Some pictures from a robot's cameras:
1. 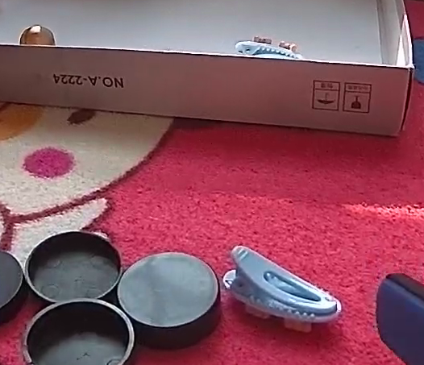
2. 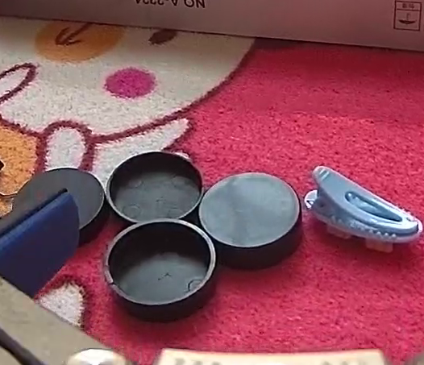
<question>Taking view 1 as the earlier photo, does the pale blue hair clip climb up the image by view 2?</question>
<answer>Yes</answer>
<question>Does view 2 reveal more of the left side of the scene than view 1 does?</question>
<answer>Yes</answer>
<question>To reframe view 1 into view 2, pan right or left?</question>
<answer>Left</answer>
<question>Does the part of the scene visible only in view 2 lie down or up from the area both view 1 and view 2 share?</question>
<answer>Down</answer>
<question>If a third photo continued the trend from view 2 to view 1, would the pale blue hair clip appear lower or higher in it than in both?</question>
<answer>Lower</answer>
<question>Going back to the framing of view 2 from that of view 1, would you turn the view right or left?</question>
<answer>Left</answer>
